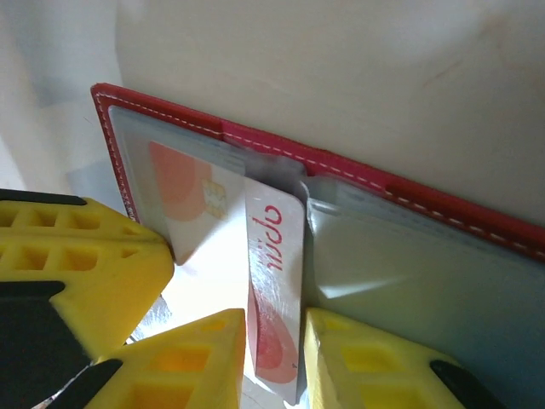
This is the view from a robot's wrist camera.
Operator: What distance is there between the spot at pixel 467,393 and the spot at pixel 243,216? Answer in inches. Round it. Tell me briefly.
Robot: Estimated: 2 inches.
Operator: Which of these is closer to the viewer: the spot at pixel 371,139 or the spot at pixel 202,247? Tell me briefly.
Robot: The spot at pixel 371,139, by the look of it.
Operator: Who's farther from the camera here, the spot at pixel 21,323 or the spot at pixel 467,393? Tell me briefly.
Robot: That's the spot at pixel 21,323.
